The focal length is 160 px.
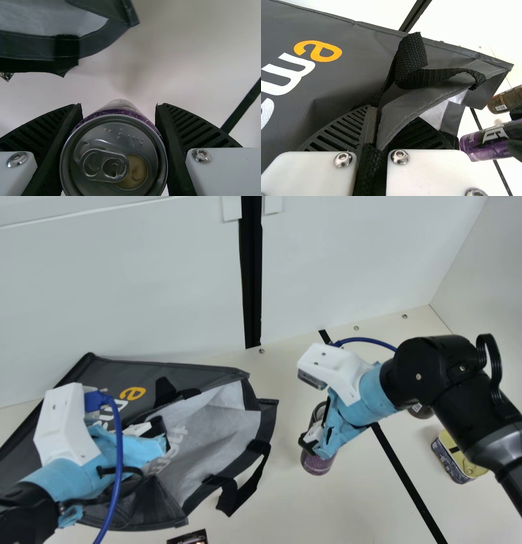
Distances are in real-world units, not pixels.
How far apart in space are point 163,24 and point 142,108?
6.42 inches

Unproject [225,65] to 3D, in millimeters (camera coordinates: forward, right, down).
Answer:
(298, 177, -61)

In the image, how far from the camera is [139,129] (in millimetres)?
83

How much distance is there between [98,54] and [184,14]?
17.9 cm

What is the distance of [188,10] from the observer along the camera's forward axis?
0.970ft

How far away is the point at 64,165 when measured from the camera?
0.077 m

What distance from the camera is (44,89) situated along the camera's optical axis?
1.008 ft

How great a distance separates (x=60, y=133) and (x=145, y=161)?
4.7 cm

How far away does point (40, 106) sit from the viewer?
309mm

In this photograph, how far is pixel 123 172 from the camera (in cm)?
7.4

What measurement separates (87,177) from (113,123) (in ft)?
0.091

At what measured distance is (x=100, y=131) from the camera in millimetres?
82

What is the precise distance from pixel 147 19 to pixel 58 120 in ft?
0.883

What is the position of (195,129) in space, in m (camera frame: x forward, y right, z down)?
(0.086, 0.034, 0.017)

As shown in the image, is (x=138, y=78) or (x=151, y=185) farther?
(x=138, y=78)

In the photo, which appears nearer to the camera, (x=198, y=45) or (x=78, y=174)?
(x=78, y=174)

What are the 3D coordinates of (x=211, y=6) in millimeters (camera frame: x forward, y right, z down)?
(294, 151, -169)

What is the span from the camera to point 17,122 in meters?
0.311

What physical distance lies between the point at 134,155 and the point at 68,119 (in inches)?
1.81

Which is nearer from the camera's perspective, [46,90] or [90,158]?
[90,158]

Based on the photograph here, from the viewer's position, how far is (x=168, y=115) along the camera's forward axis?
4.01 inches
